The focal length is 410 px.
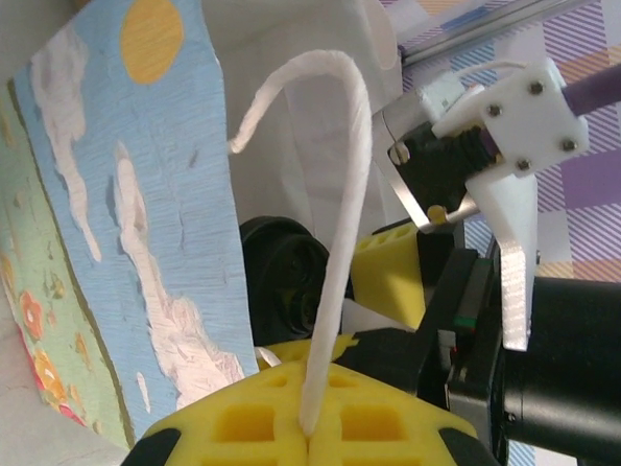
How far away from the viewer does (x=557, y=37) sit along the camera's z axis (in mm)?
736

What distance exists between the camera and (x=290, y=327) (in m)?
0.188

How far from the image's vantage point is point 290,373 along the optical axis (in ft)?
0.272

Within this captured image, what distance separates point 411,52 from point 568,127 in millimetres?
905

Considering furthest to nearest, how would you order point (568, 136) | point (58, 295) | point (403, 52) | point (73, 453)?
1. point (403, 52)
2. point (73, 453)
3. point (58, 295)
4. point (568, 136)

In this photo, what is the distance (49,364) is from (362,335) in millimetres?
240

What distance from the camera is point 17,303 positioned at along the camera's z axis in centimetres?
28.1

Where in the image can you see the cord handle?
[345, 219]

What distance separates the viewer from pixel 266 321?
0.182 meters

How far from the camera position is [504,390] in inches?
4.91

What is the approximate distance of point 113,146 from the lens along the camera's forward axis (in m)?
0.153

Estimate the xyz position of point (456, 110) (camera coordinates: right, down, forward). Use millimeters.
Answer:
(36, -30, 100)

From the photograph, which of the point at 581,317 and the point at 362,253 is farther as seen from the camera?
the point at 362,253

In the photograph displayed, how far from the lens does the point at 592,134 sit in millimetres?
691

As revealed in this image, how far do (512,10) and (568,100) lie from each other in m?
0.843

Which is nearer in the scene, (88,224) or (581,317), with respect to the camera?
(581,317)

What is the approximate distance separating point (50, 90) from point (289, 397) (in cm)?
18.1

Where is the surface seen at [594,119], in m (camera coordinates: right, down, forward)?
(0.480, -0.191, 0.690)
